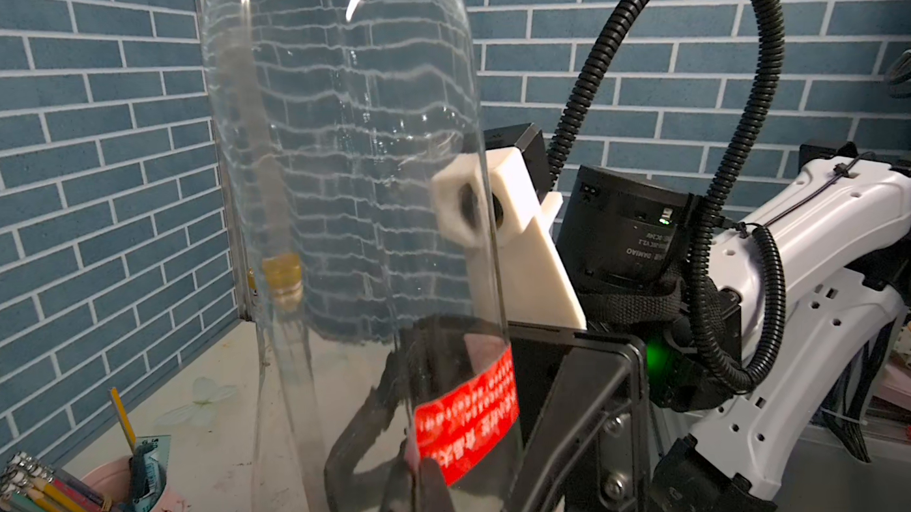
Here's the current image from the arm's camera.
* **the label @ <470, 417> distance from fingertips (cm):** 1.8
